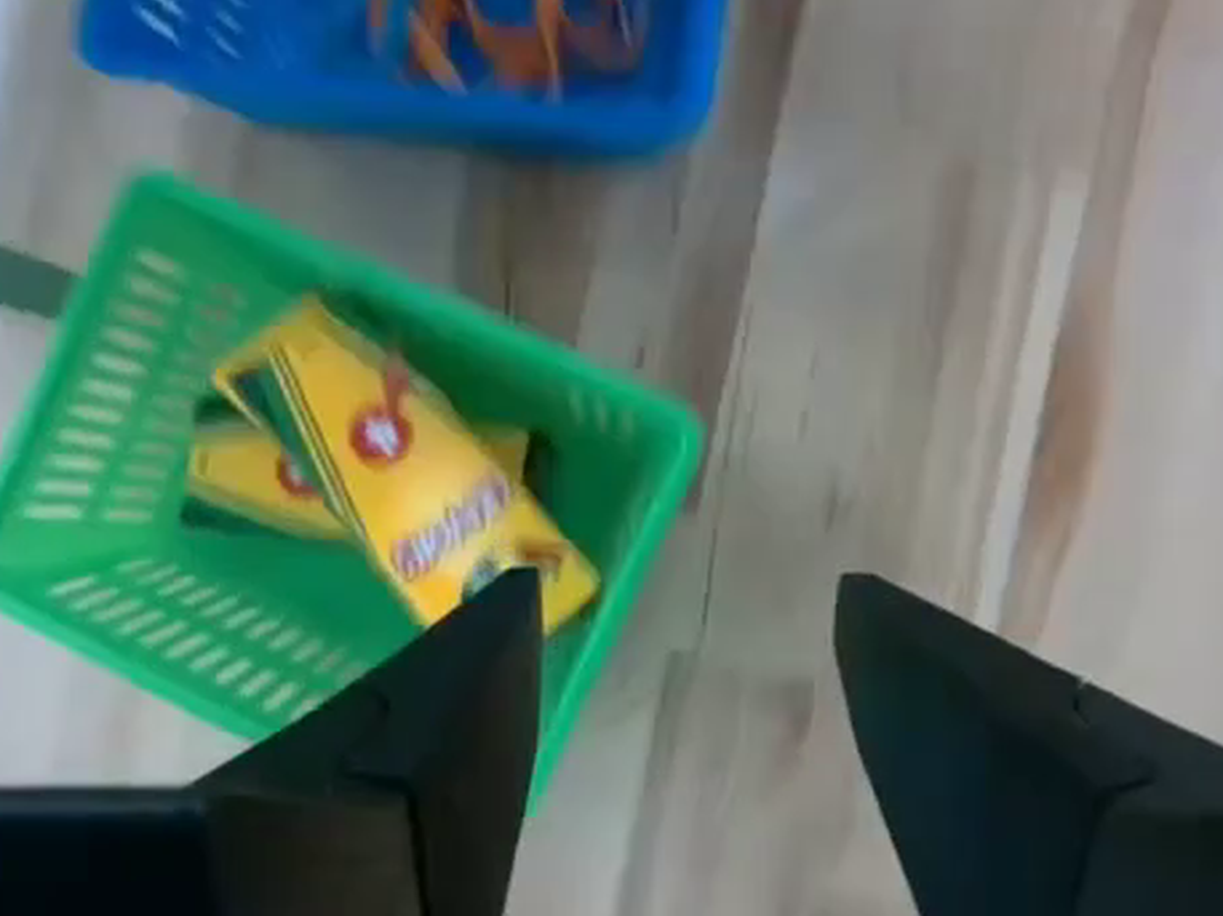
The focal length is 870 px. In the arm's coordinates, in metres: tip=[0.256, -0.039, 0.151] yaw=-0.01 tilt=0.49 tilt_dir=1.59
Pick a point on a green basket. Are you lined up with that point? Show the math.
Green basket: pixel (62, 530)
Going straight down, the gripper lands at: (651, 610)
Offset right in the image ≈ -0.157 m
Offset up in the image ≈ 0.022 m
Image right, in the arm's axes = (cos(yaw), sin(yaw)) = (cos(-0.01), sin(-0.01)) = (1.000, -0.010)
Image up, in the arm's axes = (-sin(yaw), cos(yaw)) = (0.010, 1.000)
Move = offset right × image right + offset up × image up = -0.157 × (1.000, -0.010) + 0.022 × (0.010, 1.000) = (-0.157, 0.024) m
New position = tip + move = (0.256, -0.039) + (-0.157, 0.024) = (0.099, -0.015) m
Distance to move = √((-0.157)² + 0.024²) = 0.159 m
Lined up (within 0.02 m)? 0.159 ≥ 0.02, so no
